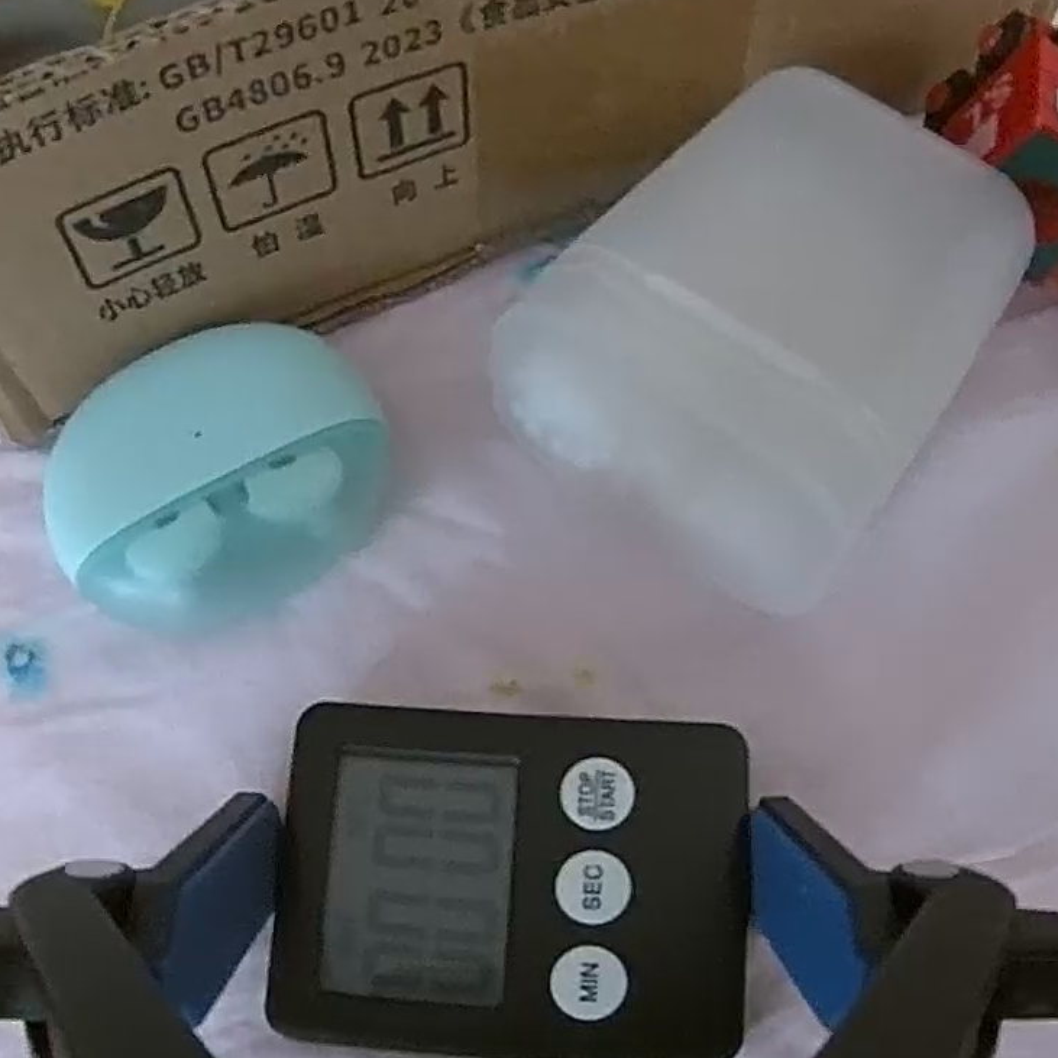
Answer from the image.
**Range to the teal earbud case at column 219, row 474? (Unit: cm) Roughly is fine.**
Looks like 16 centimeters.

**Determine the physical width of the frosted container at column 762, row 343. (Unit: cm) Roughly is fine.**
It measures about 6 centimeters.

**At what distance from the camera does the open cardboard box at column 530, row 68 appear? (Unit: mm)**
It's about 162 millimeters away.

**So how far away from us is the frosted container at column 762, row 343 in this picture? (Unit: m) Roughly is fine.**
0.15 meters, roughly.

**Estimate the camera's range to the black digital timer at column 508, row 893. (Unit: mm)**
It's roughly 143 millimeters from the lens.

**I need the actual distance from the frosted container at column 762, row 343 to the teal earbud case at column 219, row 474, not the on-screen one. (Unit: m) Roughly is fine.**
0.08 meters

